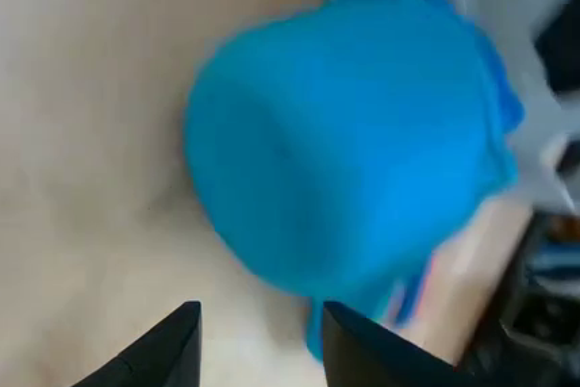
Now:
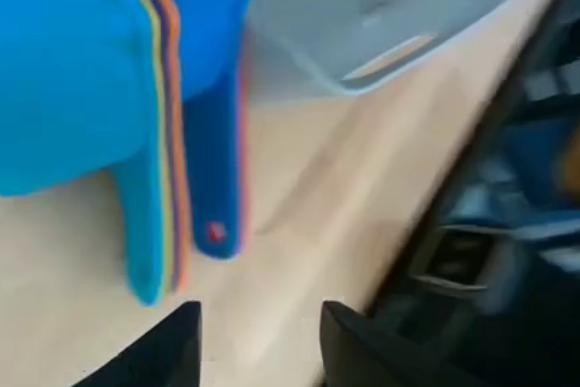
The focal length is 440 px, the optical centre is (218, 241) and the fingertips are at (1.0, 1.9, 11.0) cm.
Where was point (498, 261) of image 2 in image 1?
out of view
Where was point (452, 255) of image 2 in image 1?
[543, 318]
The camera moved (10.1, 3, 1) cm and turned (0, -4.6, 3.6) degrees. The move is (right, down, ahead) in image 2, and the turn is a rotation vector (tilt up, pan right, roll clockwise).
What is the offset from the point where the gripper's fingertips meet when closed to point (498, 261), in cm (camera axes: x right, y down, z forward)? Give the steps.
In image 1: out of view, so can't triangulate
Depth ≈ 24.7 cm
Right of the camera ≈ 15.9 cm
Down from the camera ≈ 1.1 cm
From the fingertips = (right, down, depth) - fingertips = (15.9, 1.1, 24.7) - (1.0, 1.9, 11.0) = (14.9, -0.8, 13.7) cm
Between the fingers? no
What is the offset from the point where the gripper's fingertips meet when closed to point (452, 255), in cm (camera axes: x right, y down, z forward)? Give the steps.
In image 1: (543, 318)
Lens distortion: small
Corrected for the turn = (543, 318) rotated by (0, 4.6, -3.6) degrees = (606, 300)
Shift in x = 606 - 452 = 154 px
Pixels from centre = 606 - 218 = 388 px
Depth = (focal length × move right - pixels from centre × move ahead) / shift = (440 × 10.1 - 388 × 1) / 154 = (4444 - 388) / 154 = 4056 / 154 = 26.3 cm
Right of the camera = (x - centre x) × depth / focal length = (452 - 218) × 26.3 / 440 = 14.0 cm
Down from the camera = (y - centre y) × depth / focal length = (255 - 241) × 26.3 / 440 = 0.8 cm
From the fingertips = (right, down, depth) - fingertips = (14.0, 0.8, 26.3) - (1.0, 1.9, 11.0) = (13.0, -1.1, 15.3) cm
Between the fingers? no
